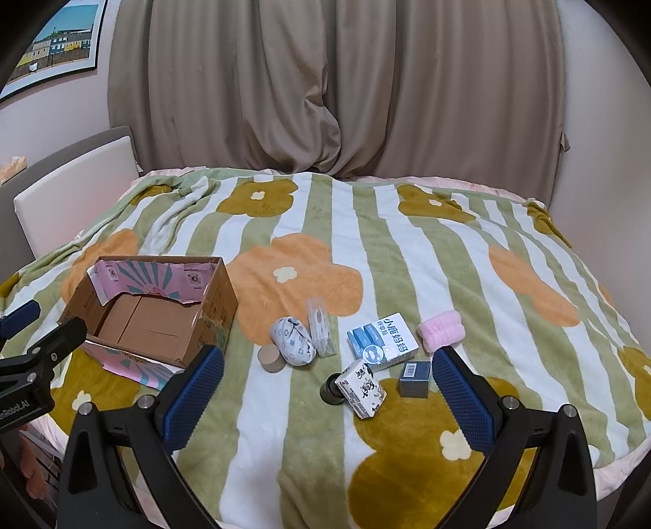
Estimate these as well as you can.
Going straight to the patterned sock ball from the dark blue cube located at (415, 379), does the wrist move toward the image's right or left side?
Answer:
Left.
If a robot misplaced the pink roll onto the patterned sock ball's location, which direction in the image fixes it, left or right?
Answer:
Right.
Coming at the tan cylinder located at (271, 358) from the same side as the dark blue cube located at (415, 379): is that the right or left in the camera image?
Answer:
Right.
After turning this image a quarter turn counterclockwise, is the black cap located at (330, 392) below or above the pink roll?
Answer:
Below.
